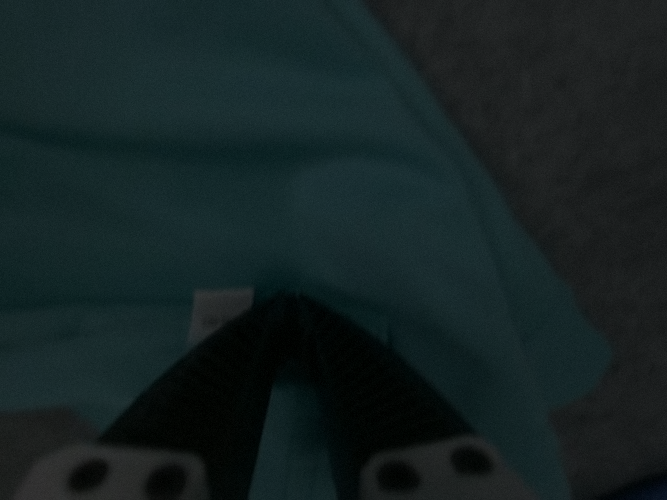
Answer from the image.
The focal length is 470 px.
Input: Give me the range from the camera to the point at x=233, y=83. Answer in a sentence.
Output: Measured from the camera, the point at x=233, y=83 is 0.114 m away.
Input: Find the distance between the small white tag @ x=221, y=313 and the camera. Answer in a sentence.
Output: The z-distance from the camera to the small white tag @ x=221, y=313 is 0.135 m.
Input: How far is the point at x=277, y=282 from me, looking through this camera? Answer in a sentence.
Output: The point at x=277, y=282 lies at roughly 0.134 m from the camera.
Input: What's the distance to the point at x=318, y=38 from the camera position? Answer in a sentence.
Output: The z-distance from the camera to the point at x=318, y=38 is 0.109 m.
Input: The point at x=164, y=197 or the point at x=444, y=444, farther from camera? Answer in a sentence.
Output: Given the point at x=164, y=197 and the point at x=444, y=444, the farther one from the lens is the point at x=164, y=197.
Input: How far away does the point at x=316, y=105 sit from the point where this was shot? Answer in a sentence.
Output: Judging by eye, the point at x=316, y=105 is 0.115 m from the camera.
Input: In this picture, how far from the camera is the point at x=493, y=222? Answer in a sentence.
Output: Looking through the camera, the point at x=493, y=222 is about 0.125 m away.
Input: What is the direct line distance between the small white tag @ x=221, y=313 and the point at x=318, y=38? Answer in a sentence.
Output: The straight-line distance between the small white tag @ x=221, y=313 and the point at x=318, y=38 is 0.077 m.
